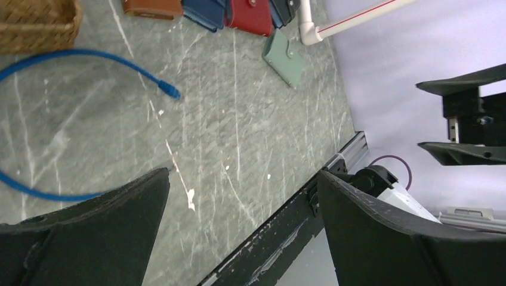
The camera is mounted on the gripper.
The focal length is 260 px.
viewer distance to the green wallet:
52.8 cm
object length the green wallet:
10.8 cm
